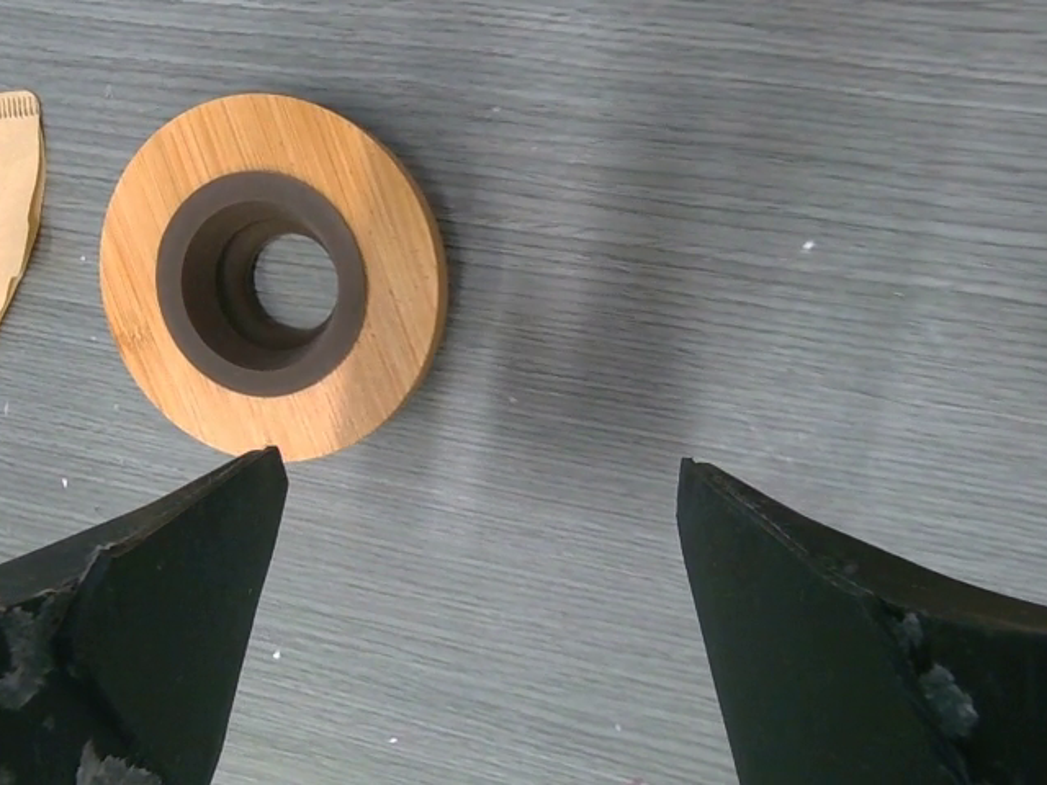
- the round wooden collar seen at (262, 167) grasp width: 99 mm
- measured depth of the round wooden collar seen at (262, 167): 186 mm
